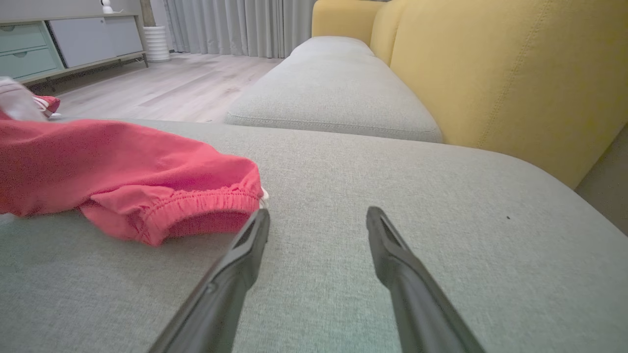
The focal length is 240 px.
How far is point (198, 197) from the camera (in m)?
0.16
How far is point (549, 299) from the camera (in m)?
0.18
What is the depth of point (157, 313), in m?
0.15
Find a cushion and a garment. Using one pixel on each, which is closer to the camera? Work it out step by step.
Cushion: pixel (520, 250), depth ≈ 21.3 cm
Garment: pixel (208, 194), depth ≈ 16.5 cm
Depths: 16.5 < 21.3
Closer to the camera: garment
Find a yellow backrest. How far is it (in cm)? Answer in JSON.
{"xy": [511, 65], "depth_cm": 44.2}
